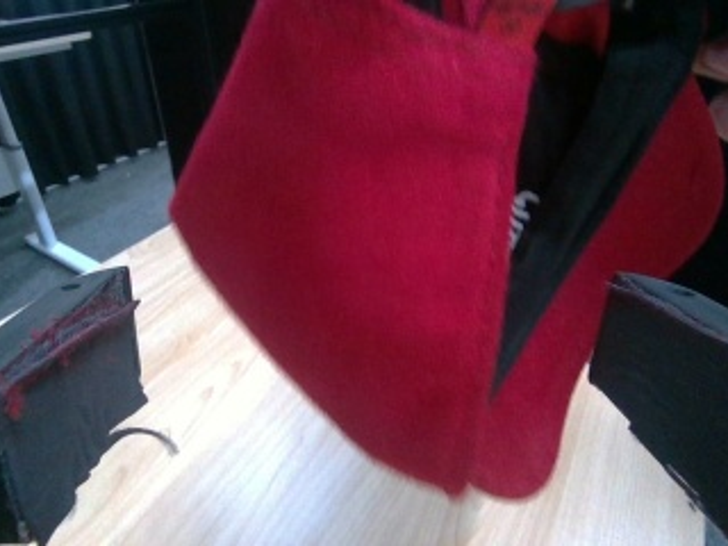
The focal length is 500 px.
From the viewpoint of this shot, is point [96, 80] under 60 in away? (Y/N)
N

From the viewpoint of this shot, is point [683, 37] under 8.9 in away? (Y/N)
Y

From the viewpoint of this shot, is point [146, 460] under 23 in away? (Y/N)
Y

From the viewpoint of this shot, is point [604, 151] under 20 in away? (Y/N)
Y

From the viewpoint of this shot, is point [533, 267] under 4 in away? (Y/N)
N

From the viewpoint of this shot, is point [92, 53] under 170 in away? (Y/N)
Y

